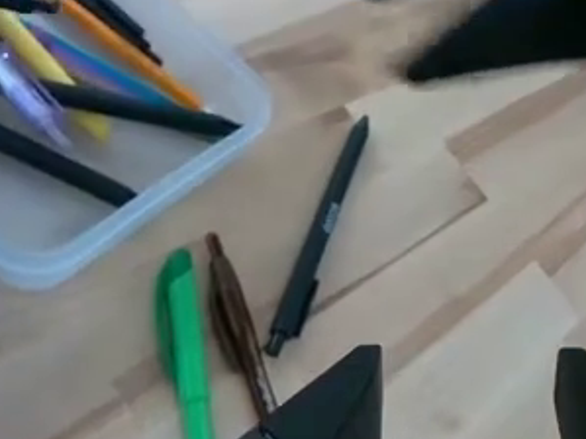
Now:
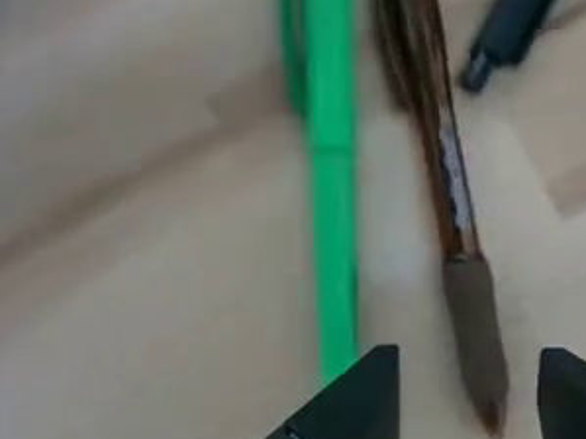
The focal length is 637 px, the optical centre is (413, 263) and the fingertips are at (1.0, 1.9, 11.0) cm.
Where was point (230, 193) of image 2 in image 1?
[130, 436]
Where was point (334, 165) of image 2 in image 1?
[196, 409]
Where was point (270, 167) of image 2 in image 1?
[154, 417]
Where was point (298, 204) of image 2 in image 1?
[175, 438]
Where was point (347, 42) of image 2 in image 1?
[198, 336]
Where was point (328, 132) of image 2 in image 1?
[191, 389]
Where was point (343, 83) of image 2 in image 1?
[198, 359]
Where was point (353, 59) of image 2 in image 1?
[202, 345]
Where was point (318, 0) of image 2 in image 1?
[180, 317]
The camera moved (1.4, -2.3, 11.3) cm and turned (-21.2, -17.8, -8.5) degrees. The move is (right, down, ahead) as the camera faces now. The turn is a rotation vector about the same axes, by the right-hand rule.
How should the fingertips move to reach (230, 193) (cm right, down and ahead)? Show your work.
Match in image 1: (130, 436)
Lens distortion: small
With the camera's turn undone = (130, 436) rotated by (21.2, 17.8, 8.5) degrees = (346, 166)
Parallax in x = 346 - 230 = 116 px
Pixels from centre = 346 - 413 = -67 px
Depth = (focal length * move right - pixels from centre * move ahead) / parallax = (637 * 1.4 - (-67) * 11.3) / 116 = (891.8 - (-757.1)) / 116 = 1648.9 / 116 = 14.2 cm
Right of the camera = (x - centre x) * depth / focal length = (230 - 413) * 14.2 / 637 = -4.1 cm
Down from the camera = (y - centre y) * depth / focal length = (193 - 263) * 14.2 / 637 = -1.6 cm
From the fingertips = (right, down, depth) - fingertips = (-4.1, -1.6, 14.2) - (1.0, 1.9, 11.0) = (-5.1, -3.5, 3.2) cm
If I closed now, would that point be between the fingertips? no
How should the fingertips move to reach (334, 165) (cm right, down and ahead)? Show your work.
Match in image 1: (196, 409)
Lens distortion: small
With the camera's turn undone = (196, 409) rotated by (21.2, 17.8, 8.5) degrees = (403, 150)
Parallax in x = 403 - 334 = 69 px
Pixels from centre = 403 - 413 = -10 px
Depth = (focal length * move right - pixels from centre * move ahead) / parallax = (637 * 1.4 - (-10) * 11.3) / 69 = (891.8 - (-113)) / 69 = 1004.8 / 69 = 14.6 cm
Right of the camera = (x - centre x) * depth / focal length = (334 - 413) * 14.6 / 637 = -1.8 cm
Down from the camera = (y - centre y) * depth / focal length = (165 - 263) * 14.6 / 637 = -2.2 cm
From the fingertips = (right, down, depth) - fingertips = (-1.8, -2.2, 14.6) - (1.0, 1.9, 11.0) = (-2.8, -4.1, 3.6) cm
If I closed now, would that point be between the fingertips? no
